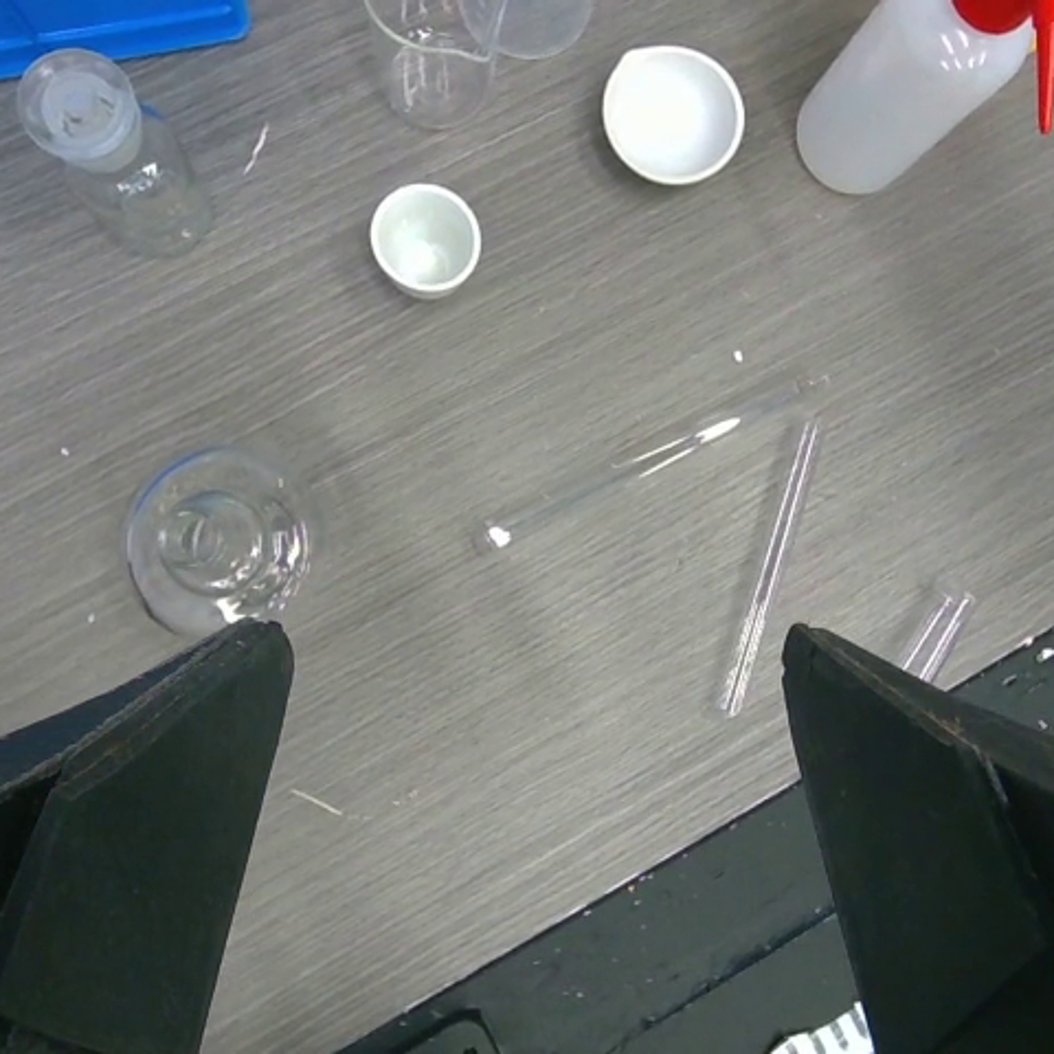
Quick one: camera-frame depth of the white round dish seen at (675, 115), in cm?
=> 39.8 cm
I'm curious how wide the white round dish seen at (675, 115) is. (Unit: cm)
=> 6.5 cm
